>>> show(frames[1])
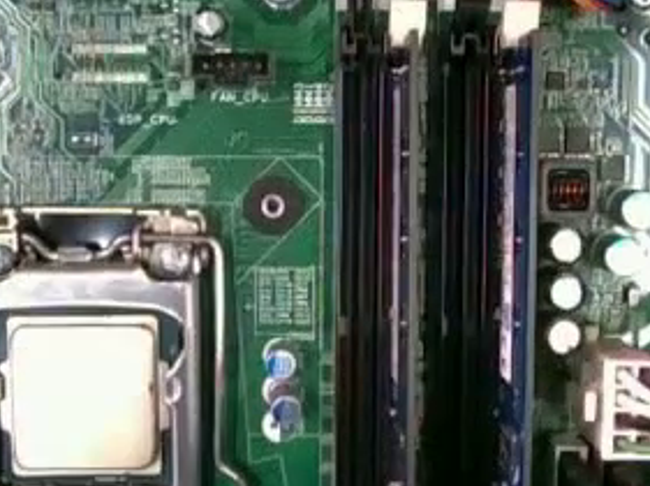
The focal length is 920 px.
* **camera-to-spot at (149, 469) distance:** 18.6 centimeters
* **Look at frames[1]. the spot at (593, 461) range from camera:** 18.3 centimeters
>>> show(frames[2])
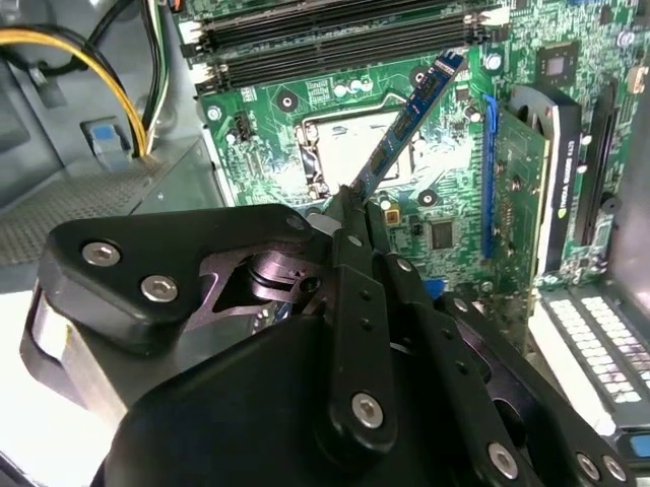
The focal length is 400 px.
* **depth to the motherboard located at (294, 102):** 23.0 centimeters
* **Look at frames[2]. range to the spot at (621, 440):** 18.7 centimeters
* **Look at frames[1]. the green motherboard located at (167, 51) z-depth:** 18.4 centimeters
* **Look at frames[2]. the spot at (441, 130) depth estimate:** 23.6 centimeters
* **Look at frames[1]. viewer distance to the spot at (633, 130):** 18.6 centimeters
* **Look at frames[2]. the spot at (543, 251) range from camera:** 19.5 centimeters
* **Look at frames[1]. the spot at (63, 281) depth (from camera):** 18.2 centimeters
